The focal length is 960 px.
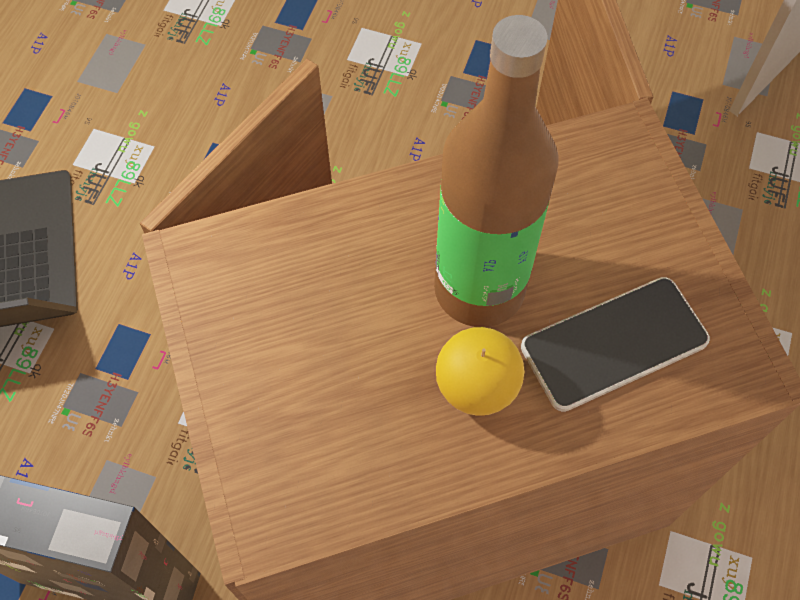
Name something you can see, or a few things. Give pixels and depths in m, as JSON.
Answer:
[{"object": "phone", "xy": [614, 343], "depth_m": 0.766}]

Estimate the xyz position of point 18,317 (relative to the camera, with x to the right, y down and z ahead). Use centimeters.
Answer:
(-46.3, 2.1, 116.7)

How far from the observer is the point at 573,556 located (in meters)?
1.099

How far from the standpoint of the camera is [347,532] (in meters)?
0.708

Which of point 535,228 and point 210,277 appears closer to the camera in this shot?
point 535,228

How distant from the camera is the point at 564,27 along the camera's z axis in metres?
1.071

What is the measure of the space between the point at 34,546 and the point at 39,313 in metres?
0.418

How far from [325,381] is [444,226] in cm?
16.7

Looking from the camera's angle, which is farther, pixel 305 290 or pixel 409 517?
pixel 305 290

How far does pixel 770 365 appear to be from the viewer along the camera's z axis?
30.17 inches

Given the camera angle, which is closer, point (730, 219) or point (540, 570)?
point (540, 570)

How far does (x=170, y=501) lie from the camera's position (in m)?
1.143

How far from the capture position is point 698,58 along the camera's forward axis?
4.714 feet

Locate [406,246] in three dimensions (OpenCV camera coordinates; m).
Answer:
(0.005, -0.045, 0.815)

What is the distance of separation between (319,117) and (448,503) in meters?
0.432

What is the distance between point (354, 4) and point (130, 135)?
400 millimetres

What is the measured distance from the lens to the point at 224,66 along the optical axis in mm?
1432

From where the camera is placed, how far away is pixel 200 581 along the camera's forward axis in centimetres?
110.2
